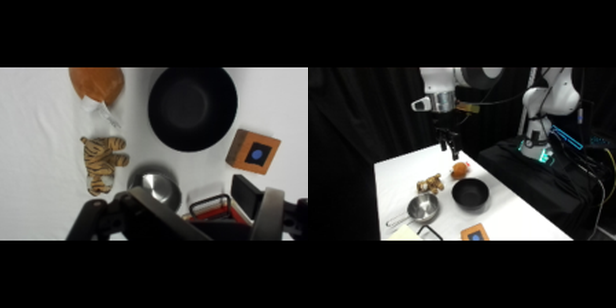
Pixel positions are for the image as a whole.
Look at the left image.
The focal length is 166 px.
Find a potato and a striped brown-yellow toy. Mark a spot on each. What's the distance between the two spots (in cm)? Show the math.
Potato: pixel (96, 83), depth: about 28.6 cm
Striped brown-yellow toy: pixel (103, 162), depth: about 35.0 cm
Offset in the image plane: about 14.0 cm
Depth offset = 35.0 - 28.6 = 6.4 cm
Straight-line distance = sqrt(offset in the image plane^2 + depth offset^2) = sqrt(14.0^2 + 6.4^2) = 15.4 cm
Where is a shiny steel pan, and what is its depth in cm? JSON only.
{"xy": [154, 189], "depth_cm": 43.5}
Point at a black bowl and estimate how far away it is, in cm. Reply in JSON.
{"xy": [193, 107], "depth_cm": 37.9}
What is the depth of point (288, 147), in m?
0.43
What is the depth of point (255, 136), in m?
0.38
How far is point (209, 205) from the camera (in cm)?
46.3
